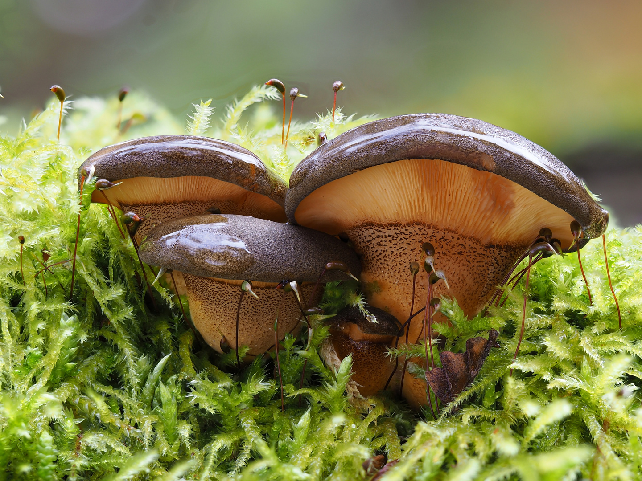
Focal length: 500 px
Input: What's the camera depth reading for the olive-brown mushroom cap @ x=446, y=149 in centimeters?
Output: 6.7 centimetres
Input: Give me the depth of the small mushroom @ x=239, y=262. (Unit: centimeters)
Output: 7.5 centimetres
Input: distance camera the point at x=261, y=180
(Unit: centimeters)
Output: 8.7 centimetres
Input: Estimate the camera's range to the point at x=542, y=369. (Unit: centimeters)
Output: 8.0 centimetres
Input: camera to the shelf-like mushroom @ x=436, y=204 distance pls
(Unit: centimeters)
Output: 7.9 centimetres
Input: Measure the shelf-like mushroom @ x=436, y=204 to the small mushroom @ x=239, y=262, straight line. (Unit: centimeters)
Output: 3.2 centimetres
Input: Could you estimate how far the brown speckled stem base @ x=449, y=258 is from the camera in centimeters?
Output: 8.3 centimetres
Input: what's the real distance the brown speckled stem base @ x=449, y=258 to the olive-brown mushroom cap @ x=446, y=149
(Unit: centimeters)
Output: 2.3 centimetres
